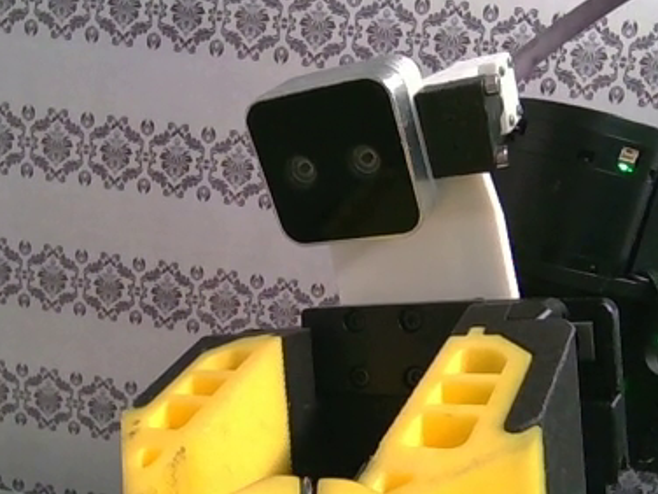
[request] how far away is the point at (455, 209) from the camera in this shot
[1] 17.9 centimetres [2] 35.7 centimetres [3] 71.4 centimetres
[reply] [1] 17.9 centimetres
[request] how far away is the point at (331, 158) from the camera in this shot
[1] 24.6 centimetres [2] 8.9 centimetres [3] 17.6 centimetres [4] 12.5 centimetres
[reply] [3] 17.6 centimetres
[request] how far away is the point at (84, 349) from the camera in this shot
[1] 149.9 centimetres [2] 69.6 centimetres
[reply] [2] 69.6 centimetres
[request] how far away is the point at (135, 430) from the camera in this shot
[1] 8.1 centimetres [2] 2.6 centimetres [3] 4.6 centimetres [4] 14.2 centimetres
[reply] [4] 14.2 centimetres
